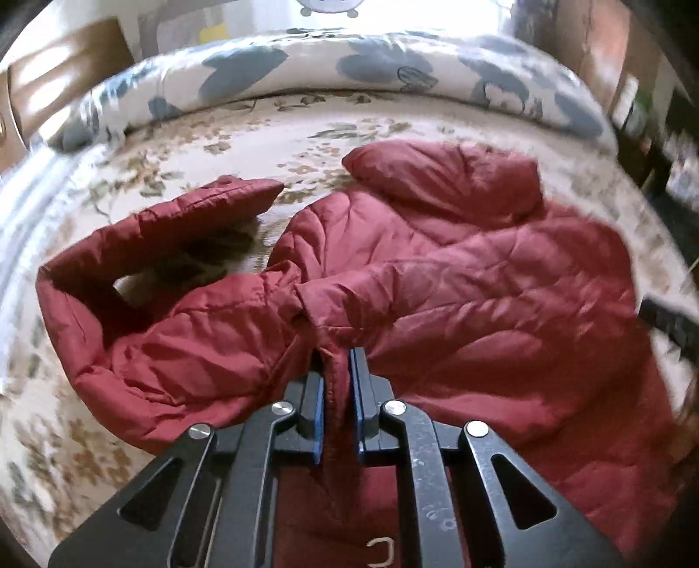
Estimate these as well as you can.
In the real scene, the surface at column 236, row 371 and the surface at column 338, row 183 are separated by 26.2 cm, point to point.
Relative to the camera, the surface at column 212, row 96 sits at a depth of 47.2 cm.
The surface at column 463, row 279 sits 14.9 cm from the camera.
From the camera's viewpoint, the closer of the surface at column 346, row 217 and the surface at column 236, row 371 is the surface at column 236, row 371.
